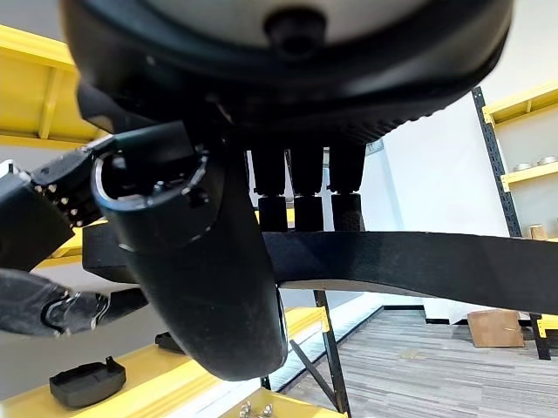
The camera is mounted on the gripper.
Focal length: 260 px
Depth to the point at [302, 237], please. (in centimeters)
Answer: 9.3 cm.
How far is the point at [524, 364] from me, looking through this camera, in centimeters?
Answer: 126.6 cm.
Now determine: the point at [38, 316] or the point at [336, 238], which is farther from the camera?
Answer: The point at [38, 316].
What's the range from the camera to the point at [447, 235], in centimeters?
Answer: 7.9 cm.
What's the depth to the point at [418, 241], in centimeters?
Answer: 8.1 cm.
